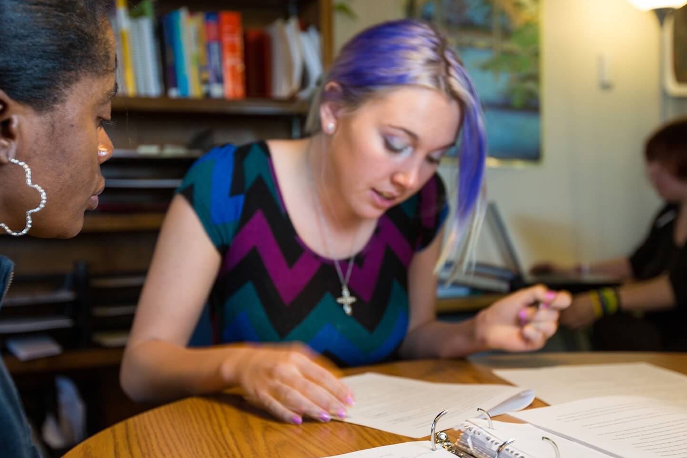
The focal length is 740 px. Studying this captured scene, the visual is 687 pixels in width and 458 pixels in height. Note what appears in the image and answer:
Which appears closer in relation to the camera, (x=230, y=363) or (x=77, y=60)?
(x=77, y=60)

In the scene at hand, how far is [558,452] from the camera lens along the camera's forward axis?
2.09ft

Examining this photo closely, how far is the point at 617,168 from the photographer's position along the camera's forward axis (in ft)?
10.4

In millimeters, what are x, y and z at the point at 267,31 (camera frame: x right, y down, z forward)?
(-245, -635, 2414)

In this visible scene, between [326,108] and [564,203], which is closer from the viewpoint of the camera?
[326,108]

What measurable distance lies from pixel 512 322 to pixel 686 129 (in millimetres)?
1739

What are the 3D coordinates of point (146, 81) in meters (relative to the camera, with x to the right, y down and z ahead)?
(-0.59, -0.44, 2.24)

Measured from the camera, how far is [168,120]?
8.29ft

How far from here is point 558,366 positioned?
1.21 m

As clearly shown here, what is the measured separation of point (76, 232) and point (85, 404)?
187 cm

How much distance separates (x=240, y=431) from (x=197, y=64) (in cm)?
164

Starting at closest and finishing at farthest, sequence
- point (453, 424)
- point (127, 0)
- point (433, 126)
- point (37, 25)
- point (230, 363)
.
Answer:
point (37, 25) → point (453, 424) → point (230, 363) → point (433, 126) → point (127, 0)

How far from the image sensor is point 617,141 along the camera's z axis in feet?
10.4

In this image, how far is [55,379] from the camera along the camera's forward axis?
2299 mm

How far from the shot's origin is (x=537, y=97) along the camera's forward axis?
118 inches

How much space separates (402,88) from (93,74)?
729mm

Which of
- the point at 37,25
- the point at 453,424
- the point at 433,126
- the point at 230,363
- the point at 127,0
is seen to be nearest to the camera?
the point at 37,25

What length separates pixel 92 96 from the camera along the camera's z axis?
63 centimetres

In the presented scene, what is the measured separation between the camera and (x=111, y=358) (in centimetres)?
214

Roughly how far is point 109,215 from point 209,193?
100 cm

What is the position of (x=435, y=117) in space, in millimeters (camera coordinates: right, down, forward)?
(159, -191, 1282)

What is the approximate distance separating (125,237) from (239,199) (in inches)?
51.5

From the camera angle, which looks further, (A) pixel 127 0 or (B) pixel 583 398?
(A) pixel 127 0
